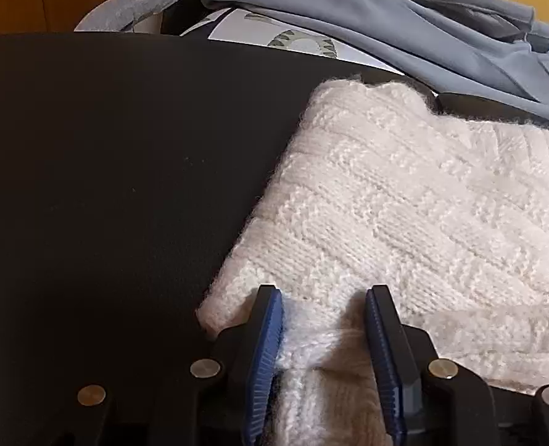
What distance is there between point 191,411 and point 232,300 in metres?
0.051

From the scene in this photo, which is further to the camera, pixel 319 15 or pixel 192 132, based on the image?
pixel 319 15

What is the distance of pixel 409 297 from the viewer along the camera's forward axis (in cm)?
12.2

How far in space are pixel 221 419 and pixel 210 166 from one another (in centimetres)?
15.9

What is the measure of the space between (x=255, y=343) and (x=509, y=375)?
9.0 centimetres

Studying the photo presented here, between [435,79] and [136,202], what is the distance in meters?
0.484

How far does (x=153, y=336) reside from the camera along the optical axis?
143mm

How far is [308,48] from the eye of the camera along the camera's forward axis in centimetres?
53.1

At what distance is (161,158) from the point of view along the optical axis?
21.4 centimetres

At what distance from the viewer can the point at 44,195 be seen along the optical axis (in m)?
0.191

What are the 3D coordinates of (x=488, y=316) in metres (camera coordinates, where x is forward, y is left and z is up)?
(0.116, -0.075, -0.035)

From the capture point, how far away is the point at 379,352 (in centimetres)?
8.9

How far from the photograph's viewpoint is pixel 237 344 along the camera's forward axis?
94 millimetres

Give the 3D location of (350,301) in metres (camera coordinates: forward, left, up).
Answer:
(0.118, -0.024, -0.026)

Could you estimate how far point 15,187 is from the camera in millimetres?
195

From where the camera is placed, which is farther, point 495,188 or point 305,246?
point 495,188

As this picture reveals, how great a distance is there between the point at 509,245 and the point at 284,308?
0.097 meters

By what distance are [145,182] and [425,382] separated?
0.173 meters

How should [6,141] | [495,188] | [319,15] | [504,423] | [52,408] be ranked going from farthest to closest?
[319,15], [6,141], [495,188], [52,408], [504,423]

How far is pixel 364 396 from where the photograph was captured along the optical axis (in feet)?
0.343

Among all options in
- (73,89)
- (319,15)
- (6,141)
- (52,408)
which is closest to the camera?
(52,408)

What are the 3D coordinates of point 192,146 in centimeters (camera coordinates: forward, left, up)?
(22.2, 5.0, 4.5)

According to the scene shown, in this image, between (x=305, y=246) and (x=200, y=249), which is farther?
(x=200, y=249)
